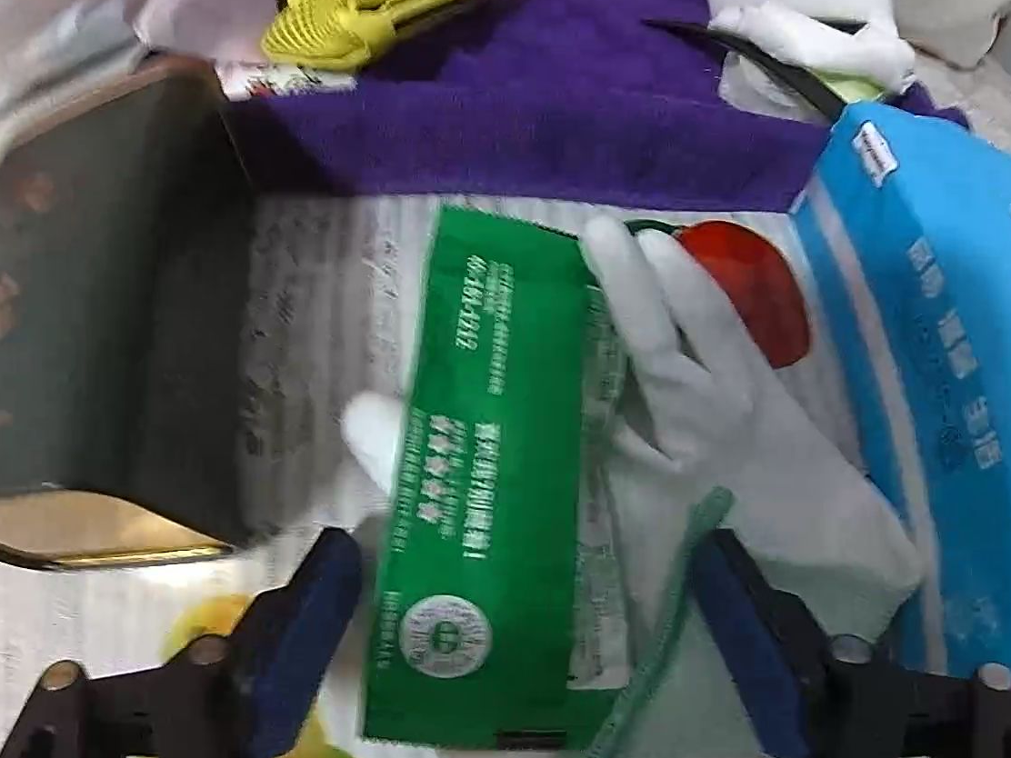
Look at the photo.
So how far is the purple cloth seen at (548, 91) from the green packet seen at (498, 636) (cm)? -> Around 13.5 centimetres.
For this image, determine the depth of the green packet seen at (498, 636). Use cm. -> Around 10.0 centimetres.
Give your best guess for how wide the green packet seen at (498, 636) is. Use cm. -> Around 4.4 centimetres.
